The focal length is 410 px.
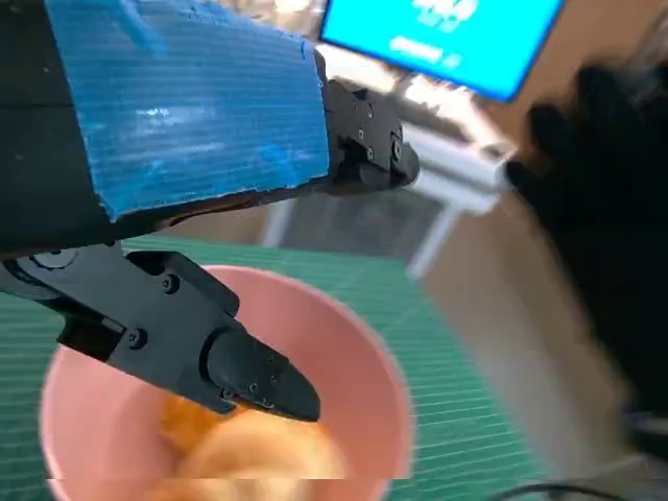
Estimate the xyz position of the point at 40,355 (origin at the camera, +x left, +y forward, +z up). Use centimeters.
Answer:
(20.8, 28.8, -7.3)

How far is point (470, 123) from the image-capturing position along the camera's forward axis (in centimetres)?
141.0

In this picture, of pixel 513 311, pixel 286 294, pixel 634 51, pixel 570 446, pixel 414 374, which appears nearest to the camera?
pixel 286 294

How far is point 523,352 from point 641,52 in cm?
243.8

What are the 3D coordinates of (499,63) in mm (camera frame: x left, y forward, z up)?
(-451, 1098, 514)

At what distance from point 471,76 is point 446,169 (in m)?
0.28

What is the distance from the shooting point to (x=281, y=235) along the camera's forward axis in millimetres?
1344

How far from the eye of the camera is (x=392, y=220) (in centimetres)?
128.8

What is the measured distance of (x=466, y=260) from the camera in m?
2.30

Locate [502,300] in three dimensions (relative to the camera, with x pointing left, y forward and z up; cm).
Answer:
(-87.5, 210.2, -24.2)

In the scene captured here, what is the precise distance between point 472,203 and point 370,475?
101.0 cm

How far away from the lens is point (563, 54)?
10.257 ft

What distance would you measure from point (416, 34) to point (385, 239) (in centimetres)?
59.3

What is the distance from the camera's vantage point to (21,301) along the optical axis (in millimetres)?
317

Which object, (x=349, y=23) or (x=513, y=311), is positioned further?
(x=513, y=311)

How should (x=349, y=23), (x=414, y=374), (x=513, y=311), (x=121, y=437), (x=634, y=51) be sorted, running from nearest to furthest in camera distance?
1. (x=121, y=437)
2. (x=414, y=374)
3. (x=349, y=23)
4. (x=513, y=311)
5. (x=634, y=51)

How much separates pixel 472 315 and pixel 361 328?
1.74 metres

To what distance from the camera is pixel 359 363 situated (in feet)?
0.97

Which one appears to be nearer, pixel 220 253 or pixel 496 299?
pixel 220 253

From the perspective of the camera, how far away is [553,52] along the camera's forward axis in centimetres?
317.0

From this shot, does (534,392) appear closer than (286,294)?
No

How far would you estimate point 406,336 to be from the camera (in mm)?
451

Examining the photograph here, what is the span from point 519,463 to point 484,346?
149.8cm
